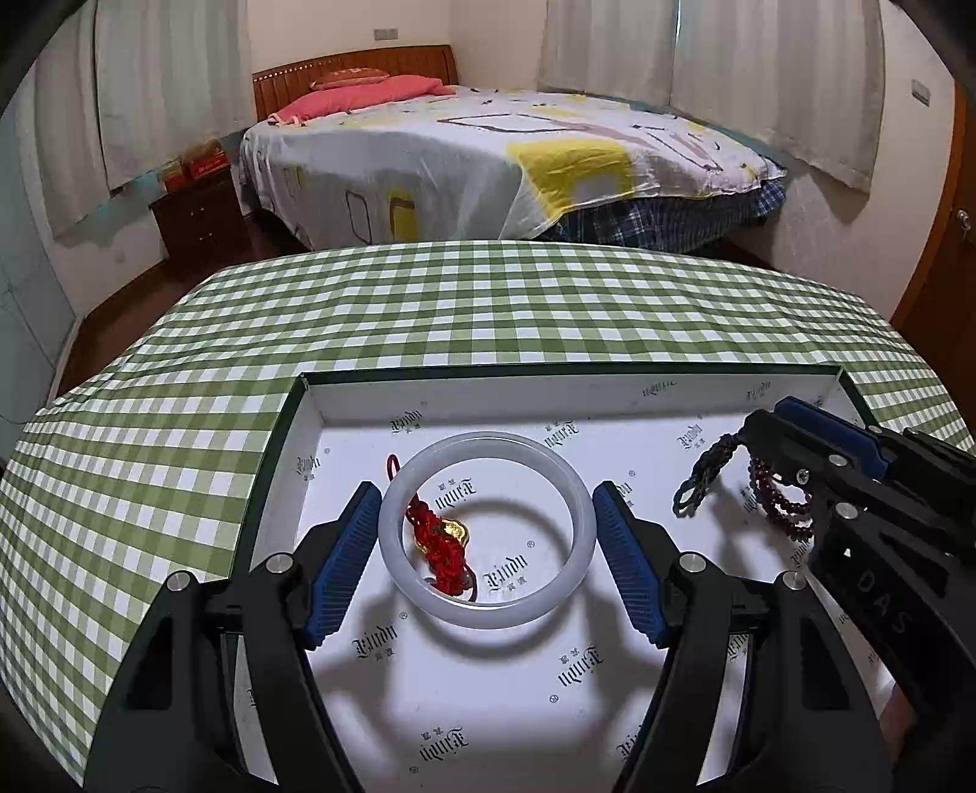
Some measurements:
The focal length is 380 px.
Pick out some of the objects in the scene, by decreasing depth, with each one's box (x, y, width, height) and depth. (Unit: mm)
- brown wooden nightstand: [151, 167, 100, 101]; 1335 mm
- red pillow: [268, 75, 187, 49]; 1281 mm
- red box: [188, 152, 41, 27]; 1202 mm
- bed: [241, 46, 544, 207]; 379 mm
- red braided bracelet: [387, 454, 89, 146]; 132 mm
- white box: [234, 364, 657, 429]; 103 mm

